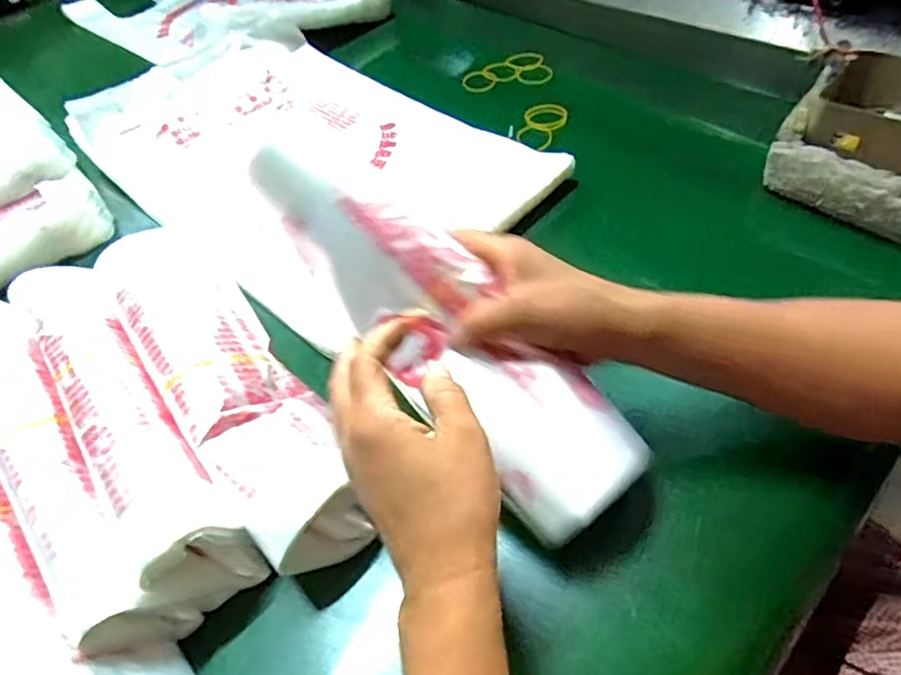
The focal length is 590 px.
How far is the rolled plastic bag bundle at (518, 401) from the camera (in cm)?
36.1
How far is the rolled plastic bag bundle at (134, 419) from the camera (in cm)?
40.9
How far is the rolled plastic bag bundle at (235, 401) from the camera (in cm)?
43.4
